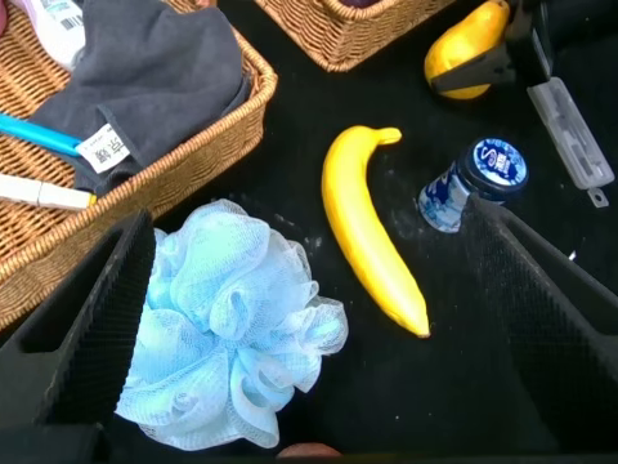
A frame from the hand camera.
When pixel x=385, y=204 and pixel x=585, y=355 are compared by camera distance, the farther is pixel x=385, y=204.
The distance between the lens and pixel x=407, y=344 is thirty-three centimetres.
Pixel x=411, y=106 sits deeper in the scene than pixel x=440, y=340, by eight centimetres.
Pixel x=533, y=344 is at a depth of nine centimetres.
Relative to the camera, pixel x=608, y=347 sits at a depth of eight centimetres.
